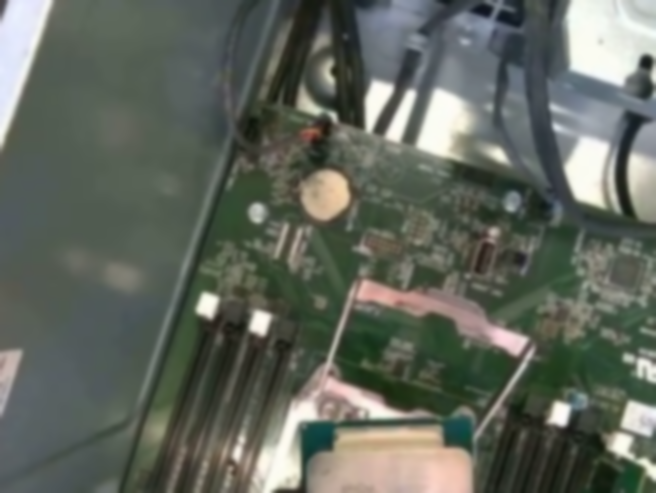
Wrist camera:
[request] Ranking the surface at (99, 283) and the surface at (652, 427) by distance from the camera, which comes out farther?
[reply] The surface at (652, 427).
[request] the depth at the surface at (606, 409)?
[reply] 0.227 meters.
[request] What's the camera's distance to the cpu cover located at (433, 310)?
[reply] 0.234 meters.
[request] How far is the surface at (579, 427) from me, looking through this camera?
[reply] 0.208 meters.
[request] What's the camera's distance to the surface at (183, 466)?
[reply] 0.230 meters.
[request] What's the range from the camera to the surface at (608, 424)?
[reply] 0.226 meters.
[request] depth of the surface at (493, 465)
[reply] 0.224 meters.
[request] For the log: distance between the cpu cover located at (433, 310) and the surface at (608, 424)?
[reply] 0.082 meters.
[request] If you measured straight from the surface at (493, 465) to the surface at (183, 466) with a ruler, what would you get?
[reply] 0.120 meters.
